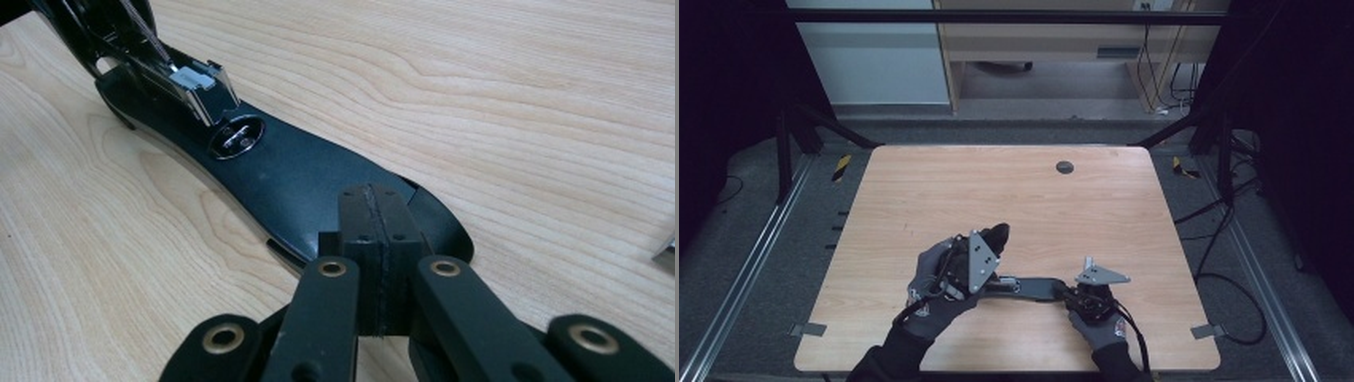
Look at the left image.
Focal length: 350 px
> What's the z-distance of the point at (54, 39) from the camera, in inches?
12.3 inches
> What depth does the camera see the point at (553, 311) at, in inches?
4.0 inches
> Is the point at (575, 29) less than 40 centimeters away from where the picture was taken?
yes
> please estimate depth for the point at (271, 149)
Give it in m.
0.149 meters
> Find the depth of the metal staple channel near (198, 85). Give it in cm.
13.6 centimeters
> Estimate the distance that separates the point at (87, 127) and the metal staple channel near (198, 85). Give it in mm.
126 millimeters
